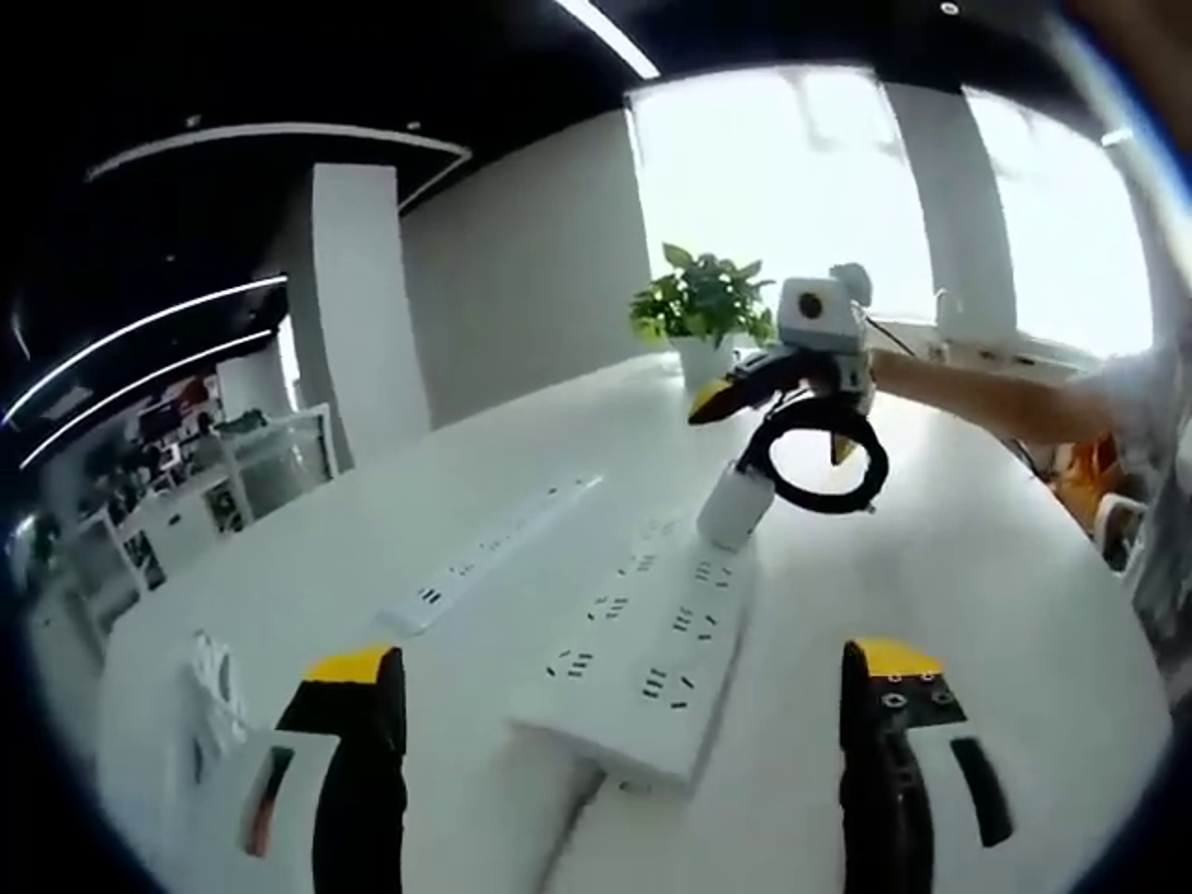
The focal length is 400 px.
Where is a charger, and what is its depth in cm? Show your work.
Location: (732, 503)
Edge pixels: (711, 542), (757, 472)
Size in the image = sqrt((757 - 711)**2 + (542 - 472)**2) = 84 px
True size ~ 5.5 cm
Distance from the camera = focal length * true size / size in the image = 400 * 5.5 / 84 = 26.2 cm
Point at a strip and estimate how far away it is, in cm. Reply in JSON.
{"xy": [643, 643], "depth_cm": 18.3}
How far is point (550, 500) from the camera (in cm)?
43.4
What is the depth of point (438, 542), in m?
0.373
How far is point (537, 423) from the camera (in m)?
0.788
